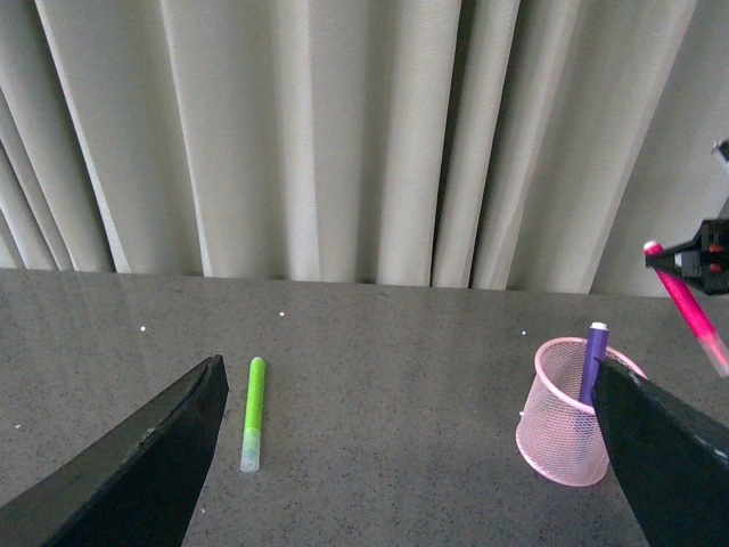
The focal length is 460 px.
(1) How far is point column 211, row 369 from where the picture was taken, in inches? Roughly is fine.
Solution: 4 inches.
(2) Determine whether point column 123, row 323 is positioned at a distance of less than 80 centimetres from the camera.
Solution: Yes.
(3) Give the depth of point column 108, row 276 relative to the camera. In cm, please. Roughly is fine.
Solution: 65 centimetres.
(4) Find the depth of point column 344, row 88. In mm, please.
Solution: 524 millimetres.
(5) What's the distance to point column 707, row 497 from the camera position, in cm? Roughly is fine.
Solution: 7 centimetres.
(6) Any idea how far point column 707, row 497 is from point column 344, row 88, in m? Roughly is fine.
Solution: 0.53 metres.
